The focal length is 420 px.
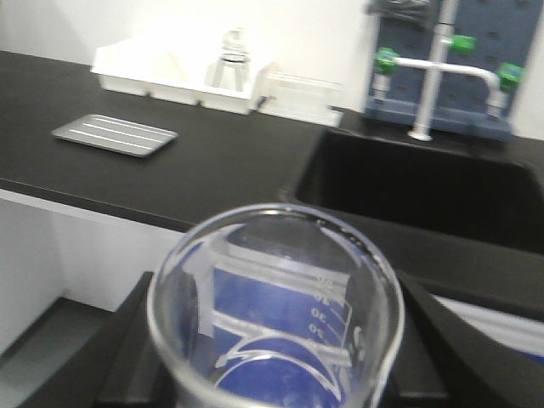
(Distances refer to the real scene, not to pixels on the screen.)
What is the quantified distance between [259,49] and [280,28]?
91mm

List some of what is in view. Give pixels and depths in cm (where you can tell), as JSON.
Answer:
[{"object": "long matte black bench", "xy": [220, 169], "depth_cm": 87.1}, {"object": "small clear glass beaker", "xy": [272, 314]}]

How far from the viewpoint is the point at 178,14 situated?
4.316 feet

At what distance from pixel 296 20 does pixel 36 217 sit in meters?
1.052

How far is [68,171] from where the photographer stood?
2.710 feet

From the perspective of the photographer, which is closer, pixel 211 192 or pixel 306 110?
pixel 211 192

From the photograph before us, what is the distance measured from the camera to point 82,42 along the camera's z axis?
143.4 centimetres

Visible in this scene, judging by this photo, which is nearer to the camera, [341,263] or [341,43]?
[341,263]

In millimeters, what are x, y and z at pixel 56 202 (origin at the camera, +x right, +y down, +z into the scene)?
(-386, 22, 752)

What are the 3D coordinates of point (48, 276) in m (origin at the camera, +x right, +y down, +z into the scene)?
(-0.820, 0.315, 1.544)

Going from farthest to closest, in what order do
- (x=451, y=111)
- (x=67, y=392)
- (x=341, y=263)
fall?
(x=451, y=111), (x=341, y=263), (x=67, y=392)

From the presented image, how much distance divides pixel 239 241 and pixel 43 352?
65.19 inches

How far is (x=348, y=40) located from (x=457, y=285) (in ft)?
2.825

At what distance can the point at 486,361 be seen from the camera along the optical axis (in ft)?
0.252

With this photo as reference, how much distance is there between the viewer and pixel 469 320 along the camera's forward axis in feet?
1.947

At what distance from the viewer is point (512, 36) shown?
1079 millimetres

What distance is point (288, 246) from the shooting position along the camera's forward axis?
0.120 meters

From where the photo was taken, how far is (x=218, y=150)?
959mm
